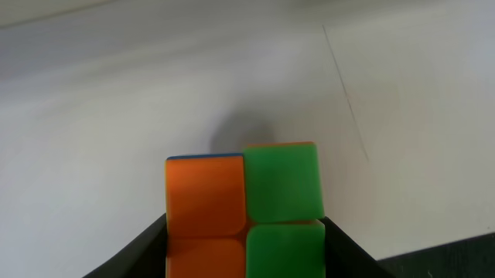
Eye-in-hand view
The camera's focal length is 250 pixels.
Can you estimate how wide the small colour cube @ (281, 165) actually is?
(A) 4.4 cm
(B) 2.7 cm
(B)
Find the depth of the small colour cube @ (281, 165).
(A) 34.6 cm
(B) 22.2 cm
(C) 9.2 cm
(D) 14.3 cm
(C)
